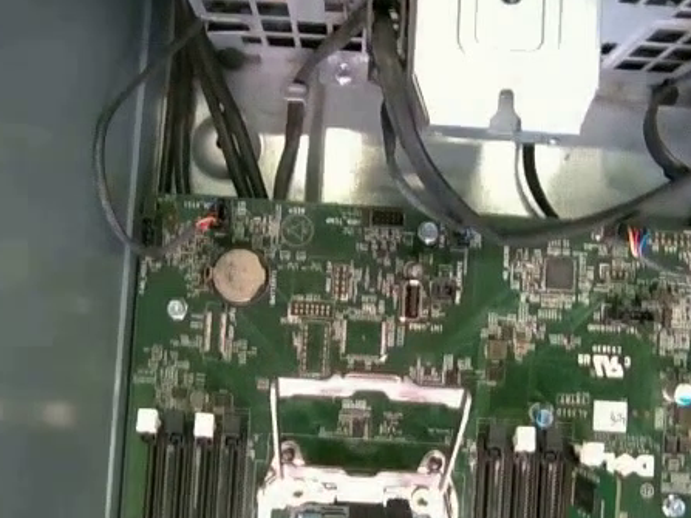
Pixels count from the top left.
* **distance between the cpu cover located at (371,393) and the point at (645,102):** 0.17 m
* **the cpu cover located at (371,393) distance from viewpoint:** 0.23 m
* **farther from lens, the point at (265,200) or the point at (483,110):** the point at (265,200)
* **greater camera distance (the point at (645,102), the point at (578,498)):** the point at (645,102)
